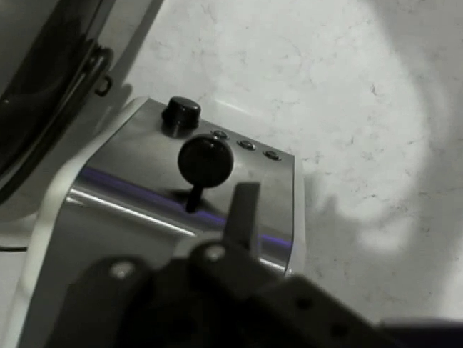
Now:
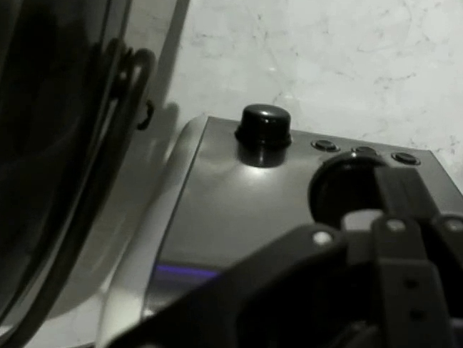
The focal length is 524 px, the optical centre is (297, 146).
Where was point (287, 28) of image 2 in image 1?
[217, 51]
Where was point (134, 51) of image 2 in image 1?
[102, 47]
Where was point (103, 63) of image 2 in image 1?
[83, 49]
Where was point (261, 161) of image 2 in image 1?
[174, 134]
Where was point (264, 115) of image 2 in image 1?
[183, 105]
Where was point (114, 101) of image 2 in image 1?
[83, 74]
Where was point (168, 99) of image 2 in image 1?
[126, 81]
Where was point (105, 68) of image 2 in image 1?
[83, 53]
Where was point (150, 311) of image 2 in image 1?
[74, 187]
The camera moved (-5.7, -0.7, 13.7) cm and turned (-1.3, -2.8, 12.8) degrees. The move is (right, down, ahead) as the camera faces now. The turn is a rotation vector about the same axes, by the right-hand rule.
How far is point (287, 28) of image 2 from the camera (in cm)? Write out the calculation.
In image 1: (217, 51)
Lens distortion: small
Without the rotation = (217, 51) rotated by (1.3, 2.8, -12.8) degrees = (222, 57)
Disparity in x = 222 - 287 = -65 px
Pixels from centre = 222 - 297 = -75 px
Depth = (focal length · move right - pixels from centre · move ahead) / disparity = (524 · (-5.7) - (-75) · 13.7) / (-65) = (-2986.8 - (-1027.5)) / (-65) = -1959.3 / (-65) = 30.1 cm
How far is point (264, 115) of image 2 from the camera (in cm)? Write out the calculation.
In image 1: (183, 105)
Lens distortion: small
Without the rotation = (183, 105) rotated by (1.3, 2.8, -12.8) degrees = (202, 117)
Disparity in x = 202 - 264 = -62 px
Pixels from centre = 202 - 297 = -95 px
Depth = (focal length · move right - pixels from centre · move ahead) / disparity = (524 · (-5.7) - (-95) · 13.7) / (-62) = (-2986.8 - (-1301.5)) / (-62) = -1685.3 / (-62) = 27.2 cm
